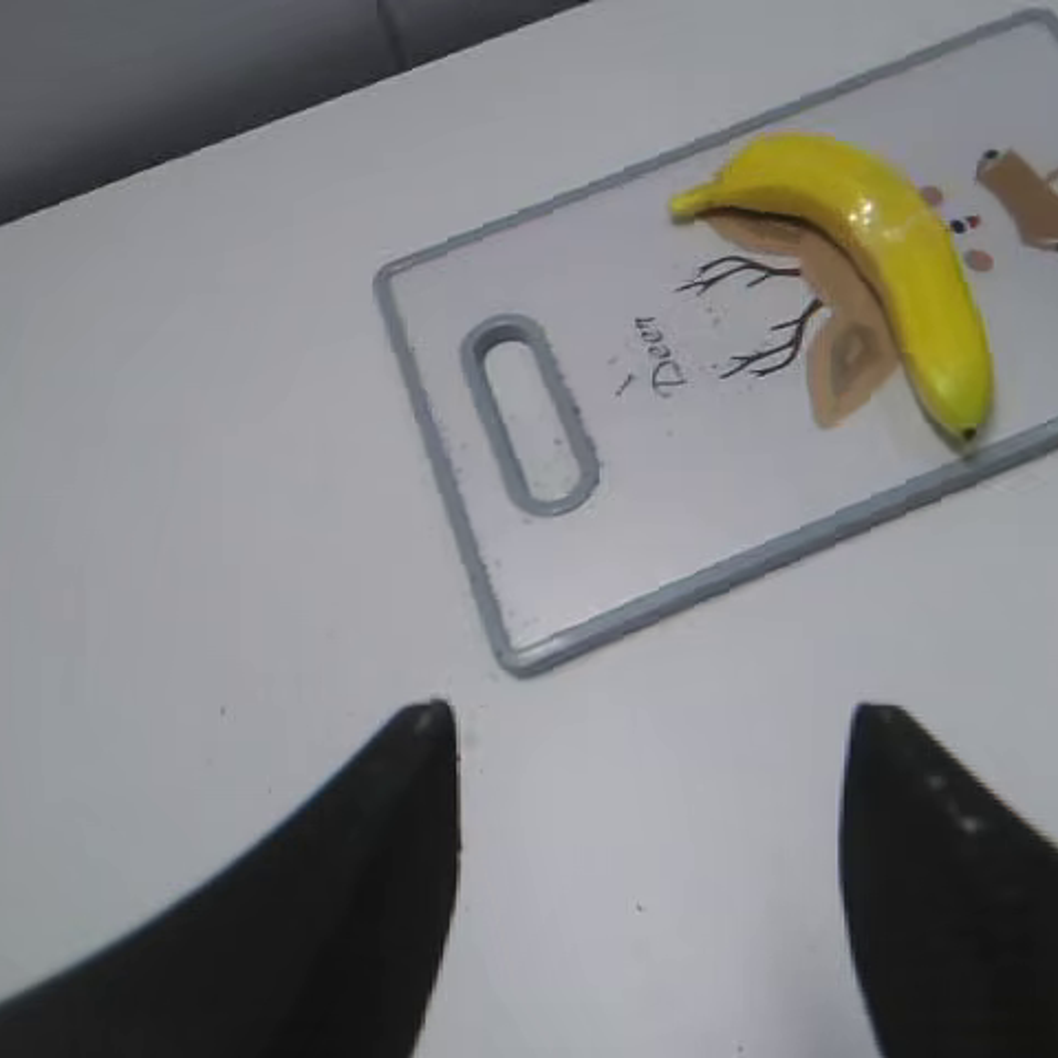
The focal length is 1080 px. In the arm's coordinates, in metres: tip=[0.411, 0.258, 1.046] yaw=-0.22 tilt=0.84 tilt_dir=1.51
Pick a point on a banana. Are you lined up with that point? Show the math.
Banana: at (889, 232)
Spot straight below the gripper: (783, 968)
Error right in the image ≈ 0.061 m
Error up in the image ≈ 0.279 m
Image right, in the arm's axes = (cos(yaw), sin(yaw)) = (cos(-0.22), sin(-0.22)) = (0.976, -0.218)
Image up, in the arm's axes = (-sin(yaw), cos(yaw)) = (0.218, 0.976)
Move = error right × image right + error up × image up = 0.061 × (0.976, -0.218) + 0.279 × (0.218, 0.976) = (0.120, 0.259) m
Goal = tip + move = (0.411, 0.258) + (0.120, 0.259) = (0.531, 0.517) m
Distance to move = √(0.120² + 0.259²) = 0.285 m
Lined up (within 0.02 m)? 0.285 ≥ 0.02, so no
